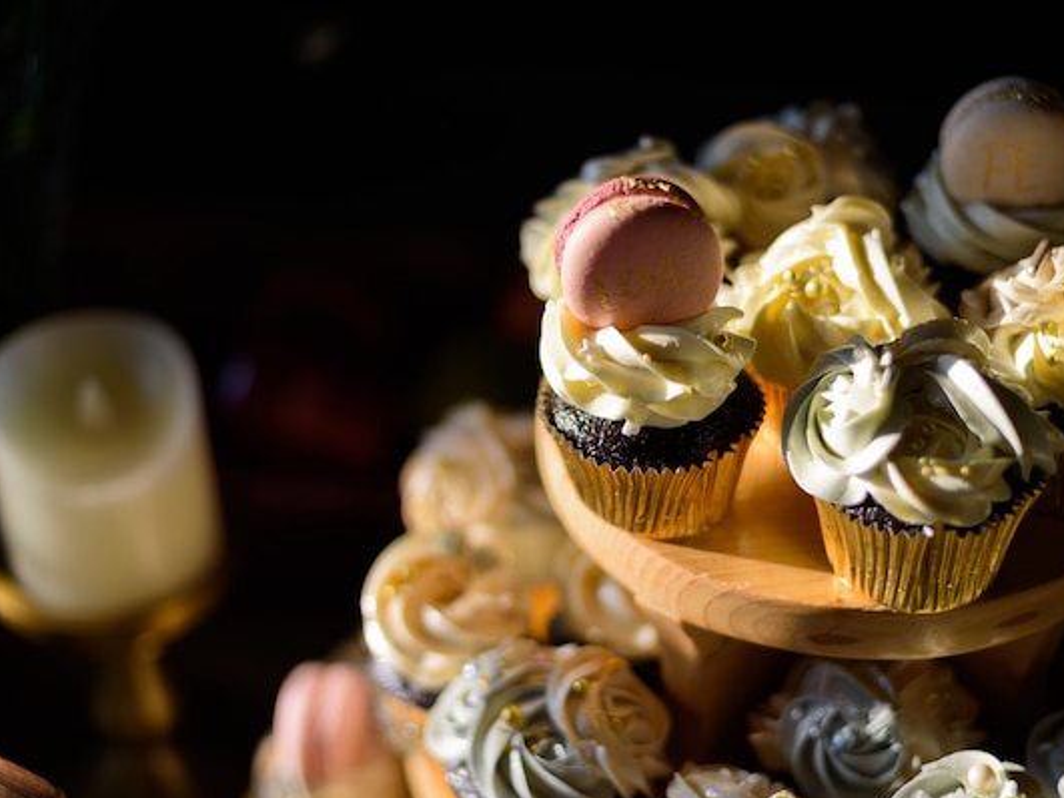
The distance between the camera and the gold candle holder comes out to 0.92 m.
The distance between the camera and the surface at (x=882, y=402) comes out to 0.64 m.
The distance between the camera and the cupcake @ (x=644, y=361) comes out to 0.66 m.
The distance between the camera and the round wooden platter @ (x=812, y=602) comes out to 0.68 m.
